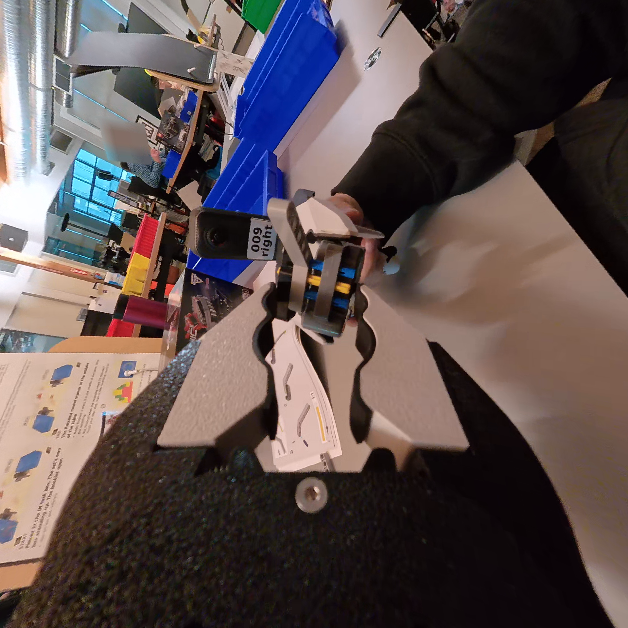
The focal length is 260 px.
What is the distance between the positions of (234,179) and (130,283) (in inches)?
63.09

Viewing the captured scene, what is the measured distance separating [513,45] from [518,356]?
0.23 m

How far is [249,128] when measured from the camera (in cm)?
63.9

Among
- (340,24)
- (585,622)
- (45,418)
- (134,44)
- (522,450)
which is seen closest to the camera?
(585,622)

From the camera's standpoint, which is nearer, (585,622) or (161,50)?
(585,622)

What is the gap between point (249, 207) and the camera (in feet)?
2.29

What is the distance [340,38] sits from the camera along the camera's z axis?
1.855ft

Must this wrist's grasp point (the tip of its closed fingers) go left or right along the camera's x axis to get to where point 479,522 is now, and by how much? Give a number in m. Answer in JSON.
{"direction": "right", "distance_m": 0.029}

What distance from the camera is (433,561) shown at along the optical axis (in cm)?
4.2

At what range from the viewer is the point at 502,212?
0.745 ft

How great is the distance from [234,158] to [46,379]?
55.3 cm

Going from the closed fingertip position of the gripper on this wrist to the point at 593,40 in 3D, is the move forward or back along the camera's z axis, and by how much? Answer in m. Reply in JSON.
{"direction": "forward", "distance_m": 0.039}

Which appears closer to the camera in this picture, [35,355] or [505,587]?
[505,587]

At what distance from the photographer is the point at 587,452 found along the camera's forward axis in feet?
0.52

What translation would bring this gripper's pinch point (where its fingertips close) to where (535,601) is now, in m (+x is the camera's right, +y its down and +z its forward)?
(0.032, 0.057, -0.114)

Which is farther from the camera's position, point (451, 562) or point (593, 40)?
point (593, 40)

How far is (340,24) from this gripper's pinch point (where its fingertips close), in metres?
0.76

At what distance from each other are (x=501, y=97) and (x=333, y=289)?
230 millimetres

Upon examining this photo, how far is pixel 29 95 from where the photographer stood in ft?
15.24

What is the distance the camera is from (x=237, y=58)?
1.03 meters

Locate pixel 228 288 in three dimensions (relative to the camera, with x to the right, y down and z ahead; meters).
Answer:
(-0.170, -0.050, 0.527)

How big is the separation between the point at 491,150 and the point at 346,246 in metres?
0.20

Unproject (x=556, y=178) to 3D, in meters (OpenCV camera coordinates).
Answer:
(0.192, -0.107, 0.209)

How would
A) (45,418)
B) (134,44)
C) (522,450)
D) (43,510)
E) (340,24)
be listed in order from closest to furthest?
(522,450) → (43,510) → (45,418) → (340,24) → (134,44)

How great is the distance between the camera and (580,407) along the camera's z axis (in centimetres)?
16.5

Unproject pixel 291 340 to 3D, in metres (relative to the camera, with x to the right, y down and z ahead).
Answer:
(-0.030, 0.036, 0.359)

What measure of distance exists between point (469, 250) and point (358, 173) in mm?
128
